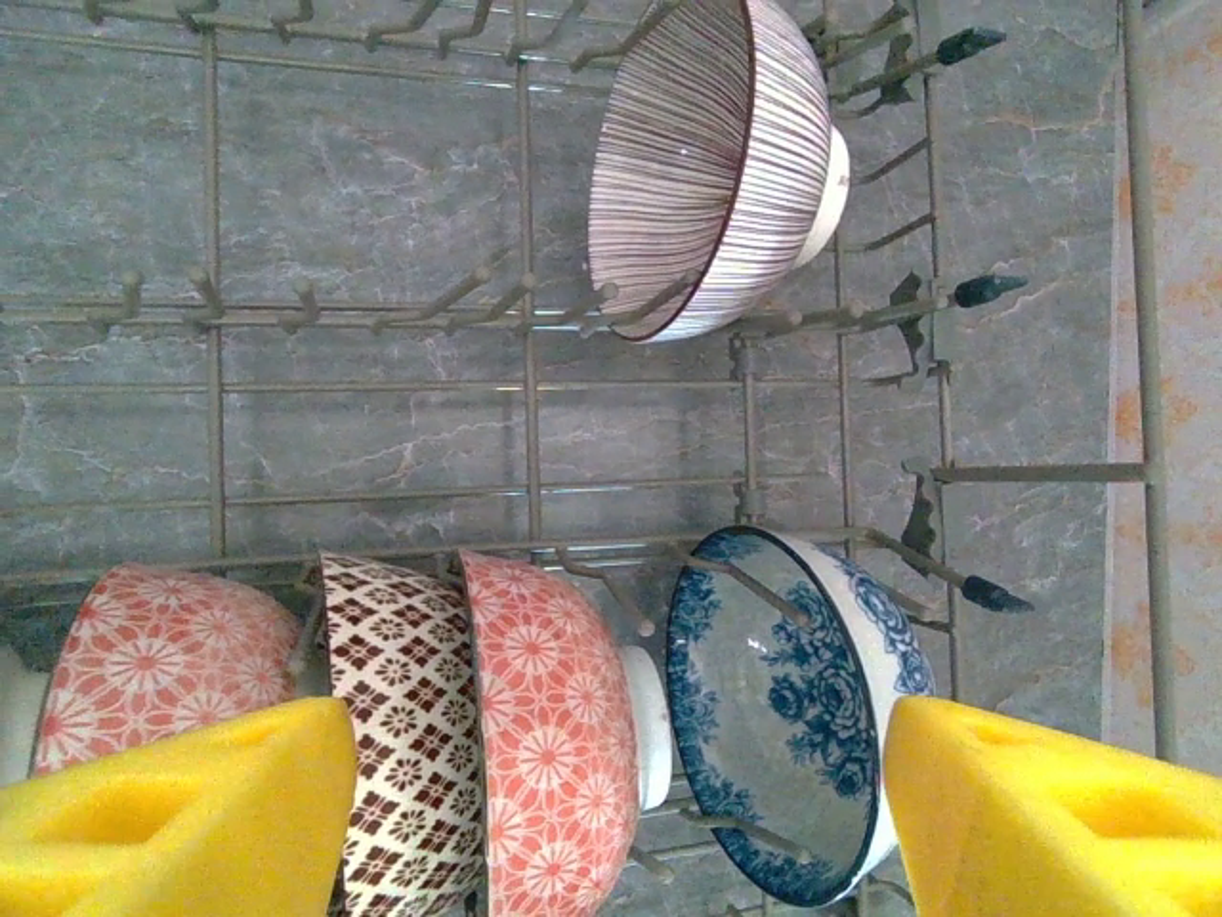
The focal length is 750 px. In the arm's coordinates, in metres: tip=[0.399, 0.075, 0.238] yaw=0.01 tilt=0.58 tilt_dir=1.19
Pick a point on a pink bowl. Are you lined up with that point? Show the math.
Pink bowl: at (556, 726)
Spot straight below the gripper: (525, 619)
Gap right in the image ≈ 0.006 m
Gap up in the image ≈ -0.024 m
Image right, in the arm's axes = (cos(yaw), sin(yaw)) = (cos(0.01), sin(0.01)) = (1.000, 0.010)
Image up, in the arm's axes = (-sin(yaw), cos(yaw)) = (-0.010, 1.000)
Move = gap right × image right + gap up × image up = 0.006 × (1.000, 0.010) + (-0.024) × (-0.010, 1.000) = (0.006, -0.024) m
Goal = tip + move = (0.399, 0.075) + (0.006, -0.024) = (0.405, 0.051) m
Distance to move = √(0.006² + (-0.024)²) = 0.025 m
Lined up (within 0.02 m)? 0.025 ≥ 0.02, so no
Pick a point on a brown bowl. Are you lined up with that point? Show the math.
Brown bowl: at (403, 734)
Spot straight below the gripper: (525, 619)
Gap right in the image ≈ -0.030 m
Gap up in the image ≈ -0.027 m
Image right, in the arm's axes = (cos(yaw), sin(yaw)) = (cos(0.01), sin(0.01)) = (1.000, 0.010)
Image up, in the arm's axes = (-sin(yaw), cos(yaw)) = (-0.010, 1.000)
Move = gap right × image right + gap up × image up = -0.030 × (1.000, 0.010) + (-0.027) × (-0.010, 1.000) = (-0.030, -0.027) m
Goal = tip + move = (0.399, 0.075) + (-0.030, -0.027) = (0.369, 0.048) m
Distance to move = √((-0.030)² + (-0.027)²) = 0.040 m
Lined up (within 0.02 m)? 0.040 ≥ 0.02, so no
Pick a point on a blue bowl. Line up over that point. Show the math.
Blue bowl: at (793, 717)
Spot straight below the gripper: (525, 619)
Gap right in the image ≈ 0.110 m
Gap up in the image ≈ -0.052 m
Image right, in the arm's axes = (cos(yaw), sin(yaw)) = (cos(0.01), sin(0.01)) = (1.000, 0.010)
Image up, in the arm's axes = (-sin(yaw), cos(yaw)) = (-0.010, 1.000)
Move = gap right × image right + gap up × image up = 0.110 × (1.000, 0.010) + (-0.052) × (-0.010, 1.000) = (0.111, -0.051) m
Goal = tip + move = (0.399, 0.075) + (0.111, -0.051) = (0.510, 0.024) m
Distance to move = √(0.111² + (-0.051)²) = 0.122 m
Lined up before the move (within 0.02 m)? 0.122 ≥ 0.02, so no
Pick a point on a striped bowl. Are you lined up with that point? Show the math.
Striped bowl: at (716, 161)
Spot straight below the gripper: (525, 619)
Gap right in the image ≈ 0.079 m
Gap up in the image ≈ 0.158 m
Image right, in the arm's axes = (cos(yaw), sin(yaw)) = (cos(0.01), sin(0.01)) = (1.000, 0.010)
Image up, in the arm's axes = (-sin(yaw), cos(yaw)) = (-0.010, 1.000)
Move = gap right × image right + gap up × image up = 0.079 × (1.000, 0.010) + 0.158 × (-0.010, 1.000) = (0.077, 0.159) m
Goal = tip + move = (0.399, 0.075) + (0.077, 0.159) = (0.476, 0.234) m
Distance to move = √(0.077² + 0.159²) = 0.177 m
Lined up (within 0.02 m)? 0.177 ≥ 0.02, so no
